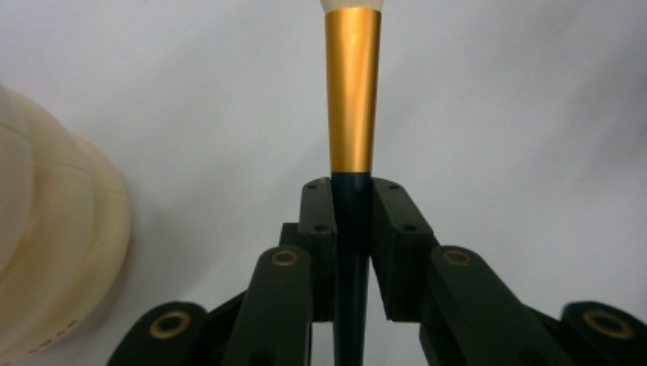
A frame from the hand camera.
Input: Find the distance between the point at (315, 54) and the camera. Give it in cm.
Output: Measured from the camera, the point at (315, 54) is 20.2 centimeters away.
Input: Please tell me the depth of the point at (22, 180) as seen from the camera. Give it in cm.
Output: The camera depth at the point at (22, 180) is 8.4 centimeters.
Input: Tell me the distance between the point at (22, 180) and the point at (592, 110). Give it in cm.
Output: A string stretched from the point at (22, 180) to the point at (592, 110) would measure 29.0 centimeters.
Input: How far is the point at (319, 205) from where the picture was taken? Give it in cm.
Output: The point at (319, 205) sits 8.3 centimeters from the camera.
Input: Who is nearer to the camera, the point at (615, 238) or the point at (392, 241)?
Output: Of the point at (615, 238) and the point at (392, 241), the lower depth value goes to the point at (392, 241).
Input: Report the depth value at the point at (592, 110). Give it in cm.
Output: In this image, the depth of the point at (592, 110) is roughly 21.6 centimeters.
